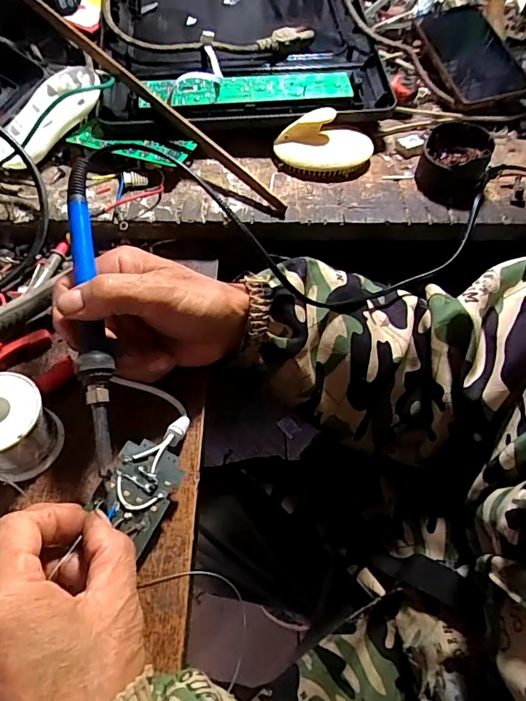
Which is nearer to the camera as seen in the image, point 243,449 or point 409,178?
point 409,178

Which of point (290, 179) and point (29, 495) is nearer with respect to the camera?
point (29, 495)

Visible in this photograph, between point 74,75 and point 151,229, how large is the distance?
0.592 feet

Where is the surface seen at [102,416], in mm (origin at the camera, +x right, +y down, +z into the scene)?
(-95, 39, 268)

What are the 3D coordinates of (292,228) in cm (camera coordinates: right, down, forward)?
(2.7, -10.8, 39.8)

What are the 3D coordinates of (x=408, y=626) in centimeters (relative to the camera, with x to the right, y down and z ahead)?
(13.7, 25.9, 42.2)

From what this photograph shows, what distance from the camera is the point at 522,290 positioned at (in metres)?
0.389

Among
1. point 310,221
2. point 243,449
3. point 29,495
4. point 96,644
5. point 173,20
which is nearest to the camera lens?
point 96,644

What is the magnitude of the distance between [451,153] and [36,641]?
1.549 feet

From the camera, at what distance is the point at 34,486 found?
0.287 meters

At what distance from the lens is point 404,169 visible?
0.441 meters

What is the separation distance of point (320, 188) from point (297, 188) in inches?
0.85

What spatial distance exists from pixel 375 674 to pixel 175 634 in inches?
11.32

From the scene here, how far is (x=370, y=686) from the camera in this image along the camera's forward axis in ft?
1.402

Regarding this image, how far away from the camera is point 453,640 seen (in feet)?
1.264

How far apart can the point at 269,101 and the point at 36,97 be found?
22.2cm

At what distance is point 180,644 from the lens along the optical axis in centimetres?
24.6

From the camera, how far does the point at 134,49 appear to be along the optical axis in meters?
0.467

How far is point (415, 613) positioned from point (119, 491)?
1.041 ft

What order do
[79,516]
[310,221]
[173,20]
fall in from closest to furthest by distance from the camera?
[79,516] → [310,221] → [173,20]

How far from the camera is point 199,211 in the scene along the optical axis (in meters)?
0.394

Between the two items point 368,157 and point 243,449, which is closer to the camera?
point 368,157

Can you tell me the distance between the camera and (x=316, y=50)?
19.09 inches
